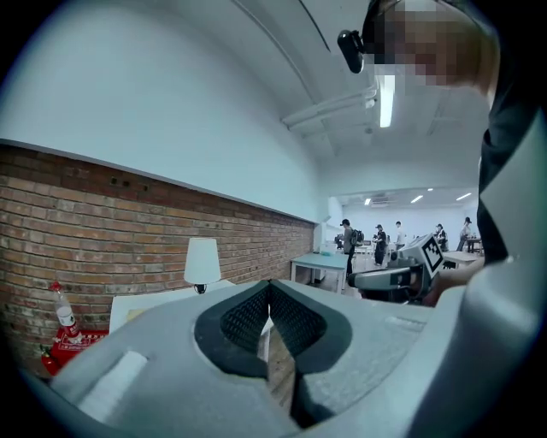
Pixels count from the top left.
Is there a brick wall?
Yes, on the left
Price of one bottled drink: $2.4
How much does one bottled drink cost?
$2.4
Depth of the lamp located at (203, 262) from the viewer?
0.464 m
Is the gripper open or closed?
Closed, or nearly so
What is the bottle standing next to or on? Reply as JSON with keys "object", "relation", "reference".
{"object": "bottle", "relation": "on", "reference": "red object"}
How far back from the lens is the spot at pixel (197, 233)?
0.837 m
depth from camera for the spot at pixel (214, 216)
0.959 m
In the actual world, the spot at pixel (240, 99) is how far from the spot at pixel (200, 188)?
1.012 m
